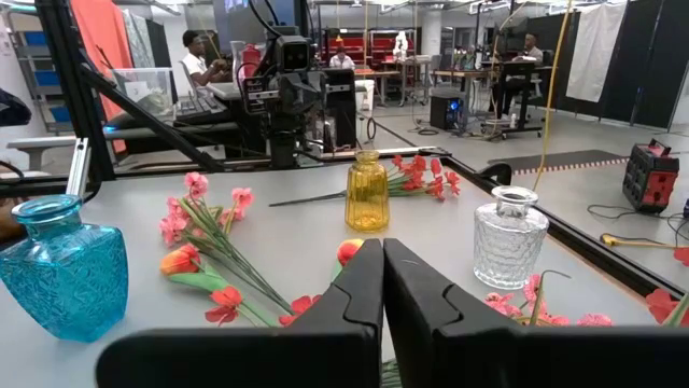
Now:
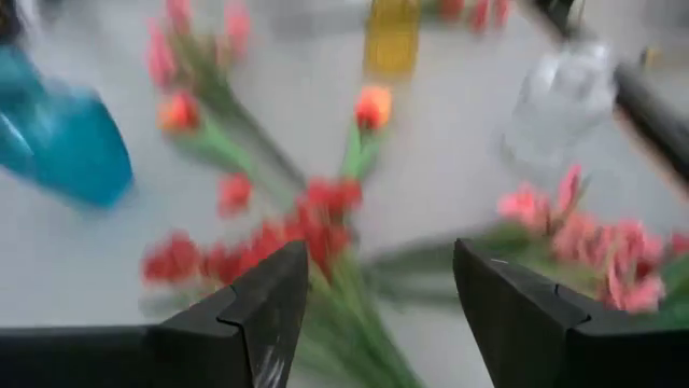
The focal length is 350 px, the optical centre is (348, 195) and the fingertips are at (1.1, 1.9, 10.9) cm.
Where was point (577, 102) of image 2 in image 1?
[519, 223]
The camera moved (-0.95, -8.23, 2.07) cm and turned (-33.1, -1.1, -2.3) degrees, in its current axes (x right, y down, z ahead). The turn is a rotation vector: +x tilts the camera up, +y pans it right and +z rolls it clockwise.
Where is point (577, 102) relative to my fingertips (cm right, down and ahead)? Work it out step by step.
In image 1: (519, 223)
Lens distortion: small
Without the rotation = (519, 223) rotated by (33.1, 1.1, 2.3) degrees = (553, 13)
Disparity in y = 13 - 102 = -89 px
Pixels from centre = 13 - 195 = -182 px
Depth = (focal length · move down - pixels from centre · move ahead) / disparity = (350 · (-8.23) - (-182) · 2.07) / (-89) = (-2880.5 - (-376.74)) / (-89) = -2503.76 / (-89) = 28.1 cm
Right of the camera ≈ 18.6 cm
Down from the camera ≈ -7.5 cm
From the fingertips = (right, down, depth) - fingertips = (18.6, -7.5, 28.1) - (1.1, 1.9, 10.9) = (17.5, -9.4, 17.2) cm
If I closed now, would that point be between the fingertips? no
